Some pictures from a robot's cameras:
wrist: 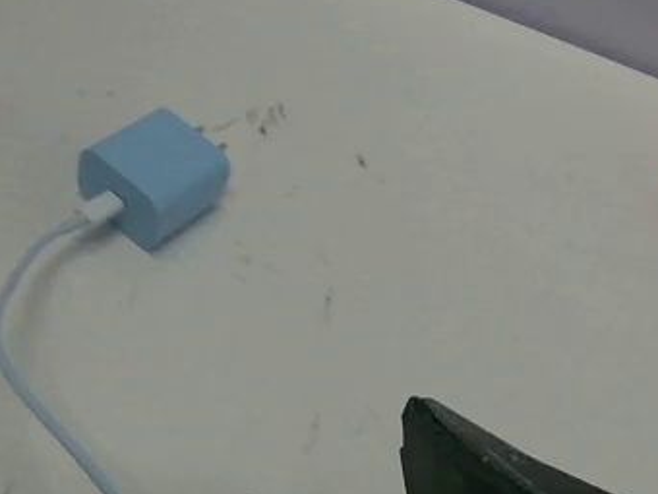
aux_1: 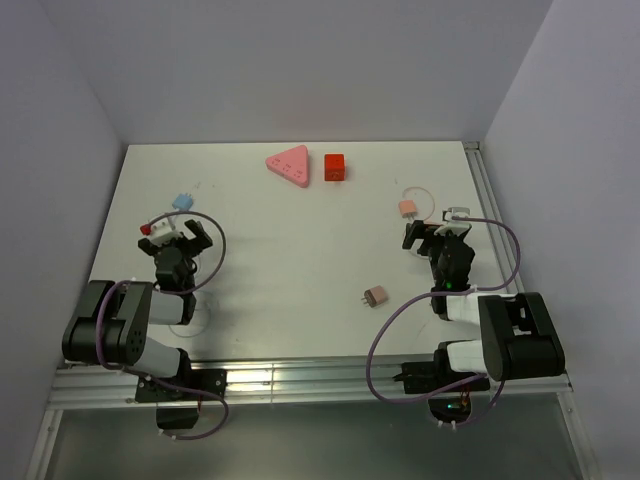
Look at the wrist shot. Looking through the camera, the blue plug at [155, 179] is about 11 inches away.
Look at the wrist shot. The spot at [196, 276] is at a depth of 11 inches.
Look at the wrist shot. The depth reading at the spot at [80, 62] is 14 inches.
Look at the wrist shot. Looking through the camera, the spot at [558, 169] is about 16 inches away.
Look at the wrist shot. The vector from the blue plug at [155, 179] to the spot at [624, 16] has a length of 13 inches.
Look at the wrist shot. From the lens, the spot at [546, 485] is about 4 inches away.
